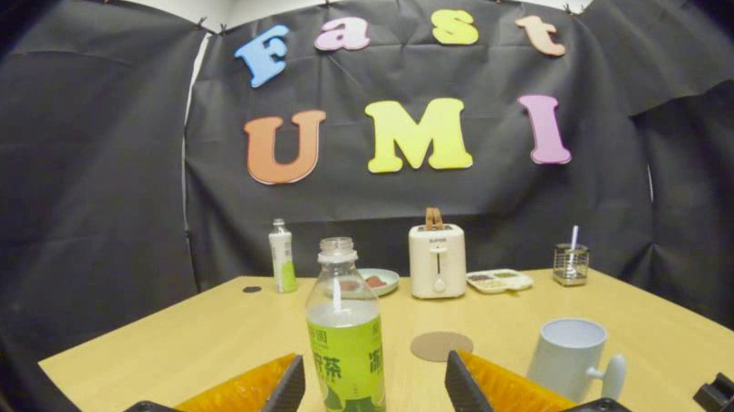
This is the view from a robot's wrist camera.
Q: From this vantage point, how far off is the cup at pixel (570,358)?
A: about 17.3 cm
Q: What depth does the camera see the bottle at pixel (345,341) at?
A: about 18.5 cm
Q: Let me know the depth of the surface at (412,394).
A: about 24.8 cm
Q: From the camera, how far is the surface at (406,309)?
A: about 54.1 cm
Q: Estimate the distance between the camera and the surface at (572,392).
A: about 16.3 cm
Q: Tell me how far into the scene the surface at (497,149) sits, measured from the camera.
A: about 88.5 cm
